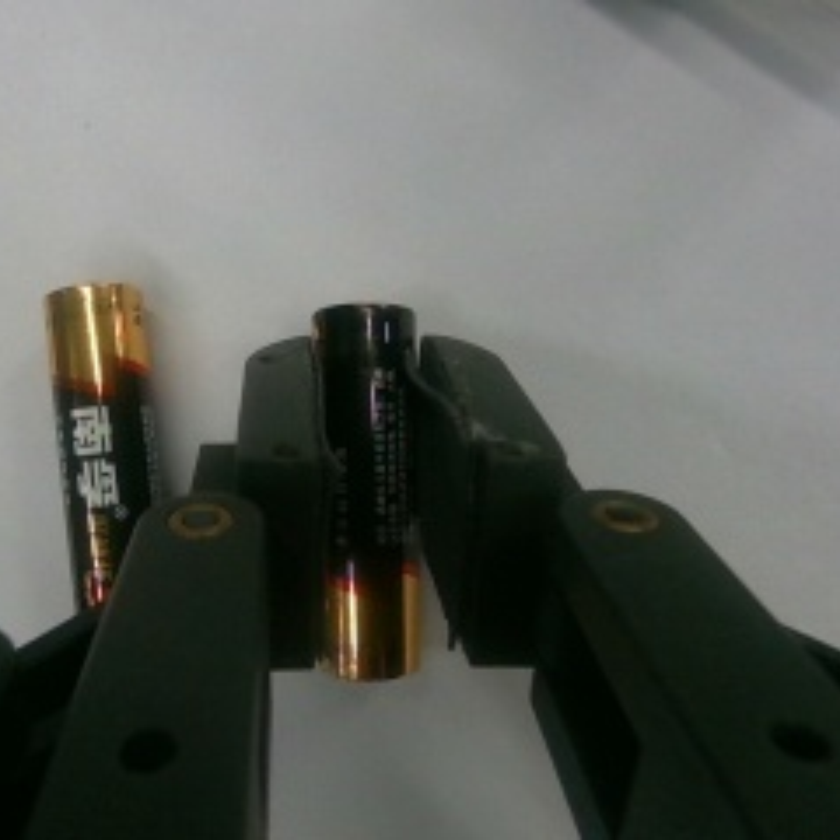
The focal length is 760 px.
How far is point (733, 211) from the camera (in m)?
0.106
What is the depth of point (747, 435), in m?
0.105
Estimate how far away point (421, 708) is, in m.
0.110
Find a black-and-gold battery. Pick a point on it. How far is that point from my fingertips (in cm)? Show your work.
Where the fingertips would meet: at (370, 464), depth: about 11.2 cm
Black-and-gold battery: at (96, 313), depth: about 10.7 cm
Ahead = object depth - fingertip depth = 10.7 - 11.2 = -0.5 cm
Right of the fingertips: about -3.9 cm
Down from the fingertips: about -2.1 cm
Straight-line distance = sqrt(ahead^2 + right^2 + down^2) = sqrt((-0.5)^2 + (-3.9)^2 + (-2.1)^2) = 4.5 cm
